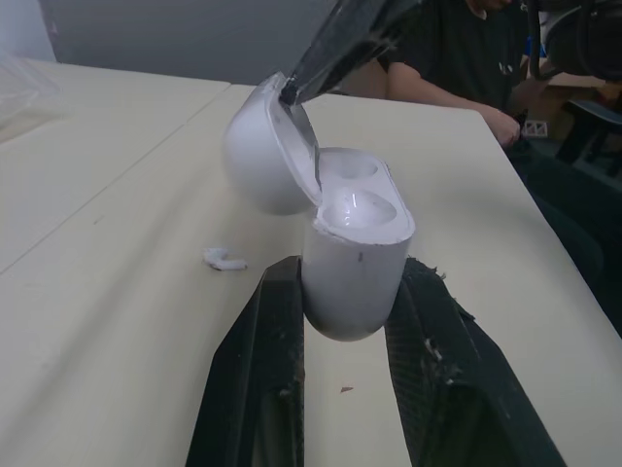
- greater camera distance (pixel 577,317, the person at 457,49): person at 457,49
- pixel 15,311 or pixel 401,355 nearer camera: pixel 401,355
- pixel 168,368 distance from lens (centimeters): 19.7
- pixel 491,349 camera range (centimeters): 6.3
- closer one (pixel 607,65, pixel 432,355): pixel 432,355
